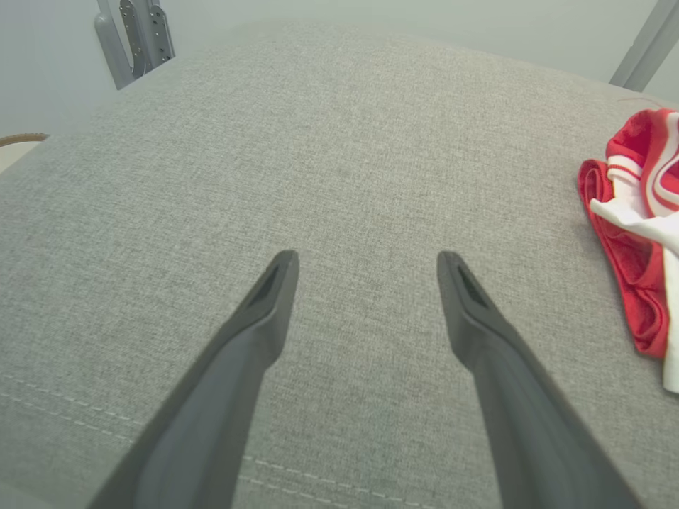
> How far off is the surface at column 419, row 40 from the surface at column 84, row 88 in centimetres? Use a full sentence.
The distance of the surface at column 84, row 88 from the surface at column 419, row 40 is about 65.3cm.
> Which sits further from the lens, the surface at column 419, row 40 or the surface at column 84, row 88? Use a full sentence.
As for the surface at column 84, row 88 and the surface at column 419, row 40, the farther away is the surface at column 84, row 88.
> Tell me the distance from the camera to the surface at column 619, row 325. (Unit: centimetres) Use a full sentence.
Seen from the camera, the surface at column 619, row 325 lies at a depth of 16.1cm.
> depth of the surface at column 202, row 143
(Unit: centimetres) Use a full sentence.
The surface at column 202, row 143 has a depth from the camera of 22.0cm.
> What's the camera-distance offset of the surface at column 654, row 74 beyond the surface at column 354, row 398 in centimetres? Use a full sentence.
Relative to the surface at column 354, row 398, the surface at column 654, row 74 is further back by 45.3cm.
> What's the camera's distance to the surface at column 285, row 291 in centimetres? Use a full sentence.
From where the picture was taken, the surface at column 285, row 291 is about 9.5cm away.
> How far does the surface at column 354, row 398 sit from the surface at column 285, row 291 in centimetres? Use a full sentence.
The Euclidean distance from the surface at column 285, row 291 to the surface at column 354, row 398 measures 7.2cm.
